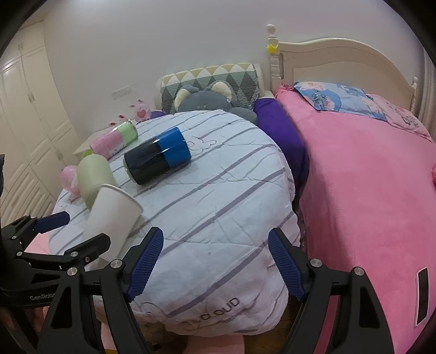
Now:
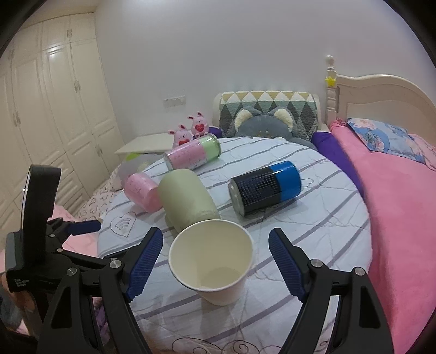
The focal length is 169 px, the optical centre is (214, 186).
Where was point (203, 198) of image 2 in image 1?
[100, 174]
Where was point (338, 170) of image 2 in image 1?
[251, 128]
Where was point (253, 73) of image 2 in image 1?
[192, 52]
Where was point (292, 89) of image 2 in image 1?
[233, 62]
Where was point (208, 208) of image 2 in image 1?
[99, 182]
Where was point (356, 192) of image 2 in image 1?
[267, 146]
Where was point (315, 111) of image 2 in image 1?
[255, 79]
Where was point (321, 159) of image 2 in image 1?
[234, 121]
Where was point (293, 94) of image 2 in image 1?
[233, 66]
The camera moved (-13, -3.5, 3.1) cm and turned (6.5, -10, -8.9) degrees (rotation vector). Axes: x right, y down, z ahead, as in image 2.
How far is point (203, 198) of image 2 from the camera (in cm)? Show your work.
In image 1: (100, 174)
Lens distortion: too large to triangulate
Estimated depth ~ 23.6 cm
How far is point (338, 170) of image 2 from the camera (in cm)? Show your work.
In image 1: (251, 128)
Lens distortion: too large to triangulate
Estimated depth ~ 31.6 cm
